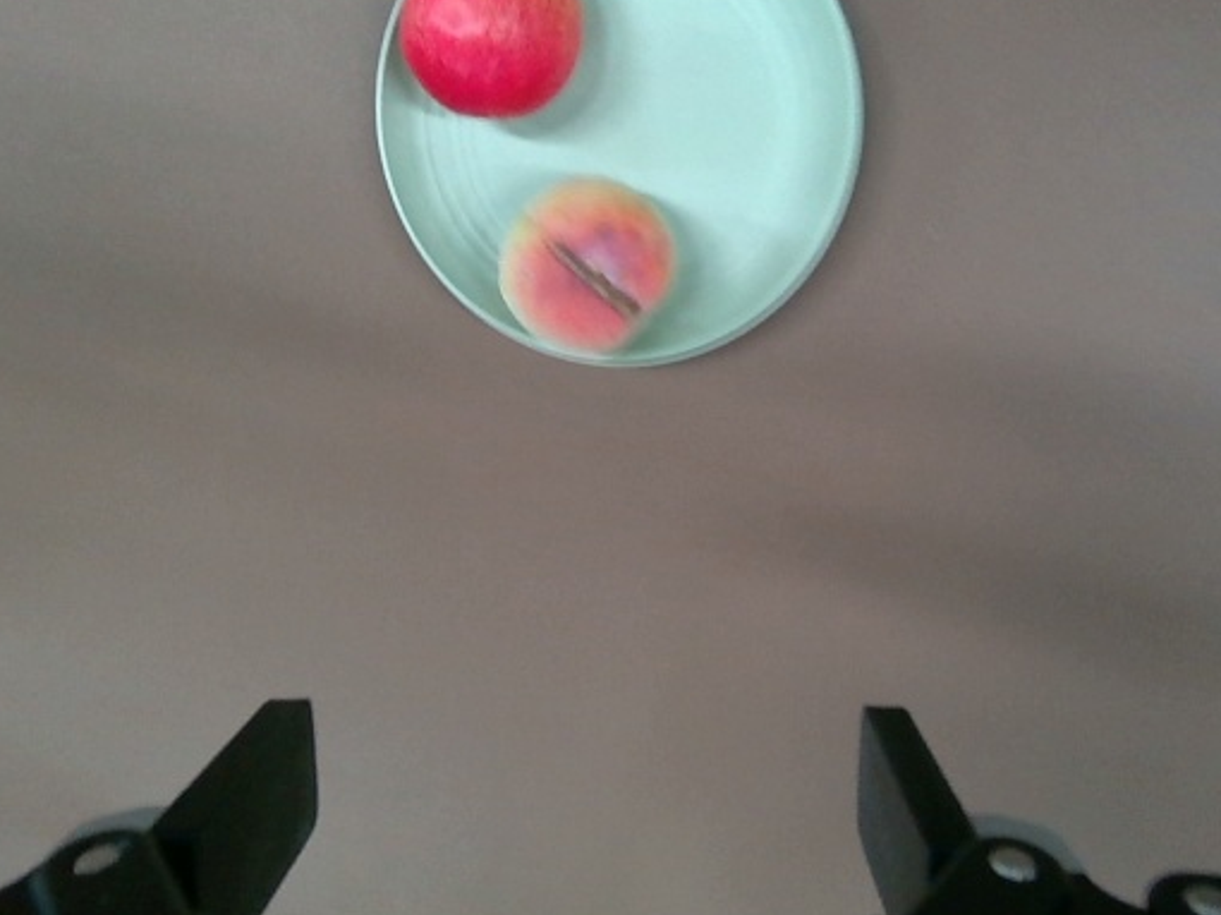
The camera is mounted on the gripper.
Say the depth of the red fruit at column 494, row 8. (in millimetres)
The distance from the camera to the red fruit at column 494, row 8 comes out to 398 mm.
width of the peach at column 590, row 255, in millimetres?
The width of the peach at column 590, row 255 is 76 mm.
